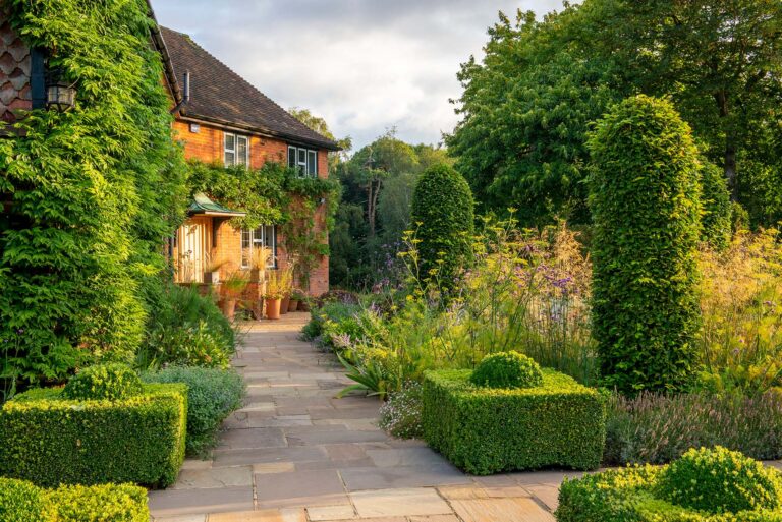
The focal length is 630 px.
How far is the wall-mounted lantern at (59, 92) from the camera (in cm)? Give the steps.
Endpoints: (61, 69), (61, 111)
Physical span ≈ 36.6 cm
Span in the image = 111 - 69 = 42 px
Depth = focal length * physical span / span in the image = 630 * 36.6 / 42 = 549.0 cm
